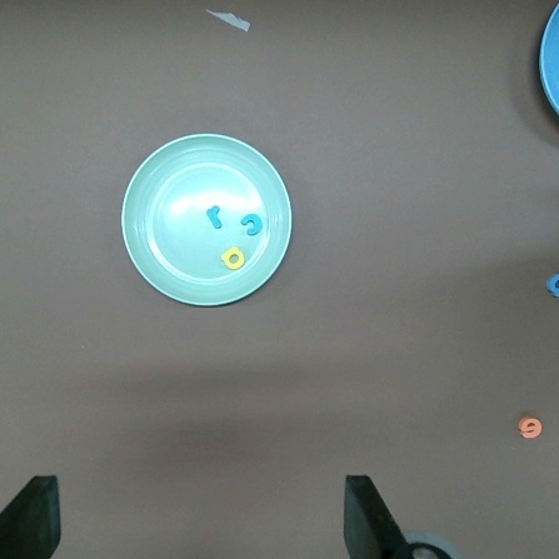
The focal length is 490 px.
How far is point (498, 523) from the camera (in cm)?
62.3
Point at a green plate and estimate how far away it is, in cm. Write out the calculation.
Pixel: (206, 210)
Edge pixels: (146, 159), (267, 279)
Apparent size = √((267 − 146)² + (279 − 159)²) = 170 px
Actual size ≈ 19.8 cm
Depth = focal length × actual size ÷ apparent size = 490 × 19.8 ÷ 170 = 57.1 cm
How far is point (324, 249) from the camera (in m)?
0.590
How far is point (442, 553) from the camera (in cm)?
10.4
